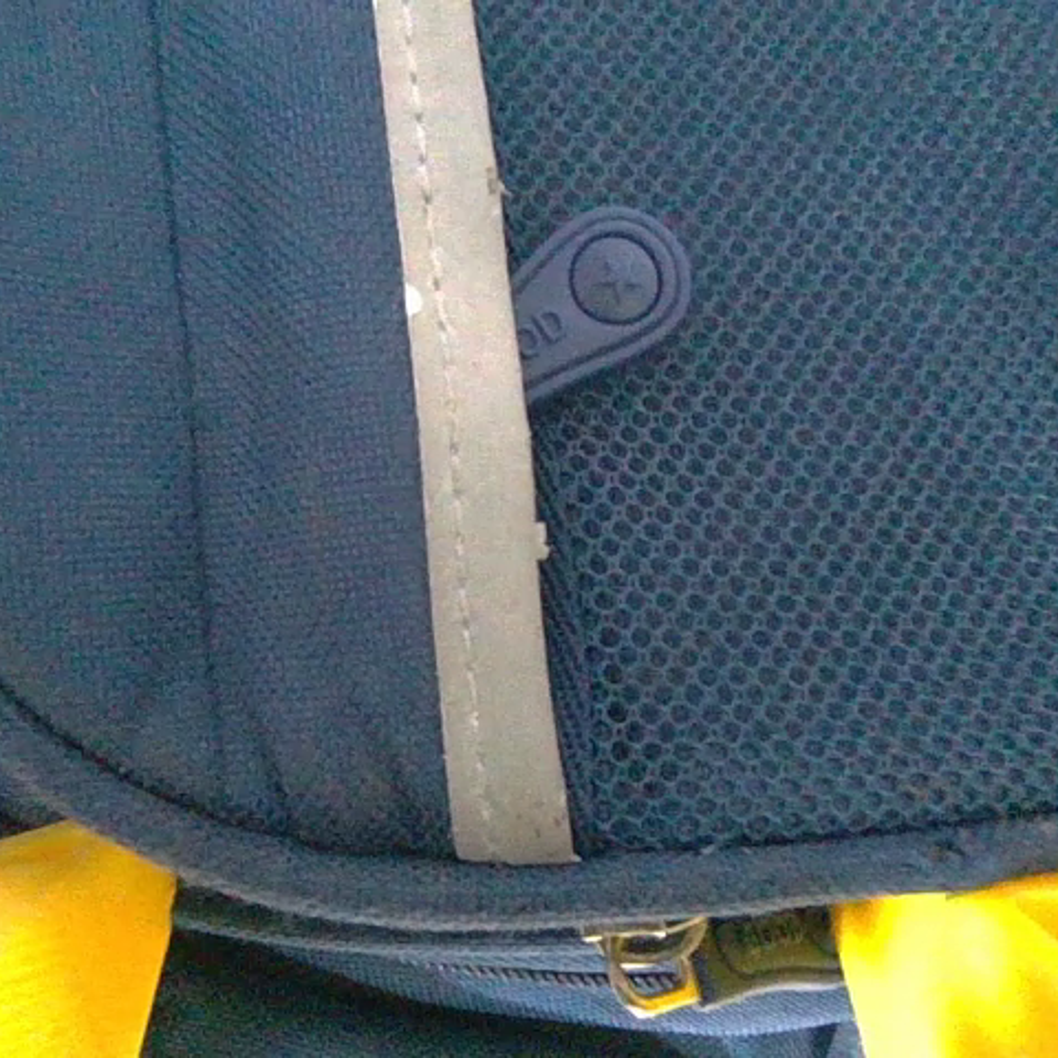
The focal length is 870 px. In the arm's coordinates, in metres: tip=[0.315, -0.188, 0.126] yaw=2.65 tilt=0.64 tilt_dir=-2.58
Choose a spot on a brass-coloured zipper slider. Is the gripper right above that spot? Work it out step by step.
Brass-coloured zipper slider: pixel (646, 962)
Spot straight below the gripper: (481, 849)
Gap right in the image ≈ 0.011 m
Gap up in the image ≈ -0.008 m
Image right, in the arm's axes = (cos(yaw), sin(yaw)) = (cos(2.65), sin(2.65)) = (-0.882, 0.472)
Image up, in the arm's axes = (-sin(yaw), cos(yaw)) = (-0.472, -0.882)
Move = gap right × image right + gap up × image up = 0.011 × (-0.882, 0.472) + (-0.008) × (-0.472, -0.882) = (-0.006, 0.012) m
Target = tip + move = (0.315, -0.188) + (-0.006, 0.012) = (0.309, -0.176) m
Distance to move = √((-0.006)² + 0.012²) = 0.013 m
Lined up (within 0.02 m)? 0.013 < 0.02, so yes
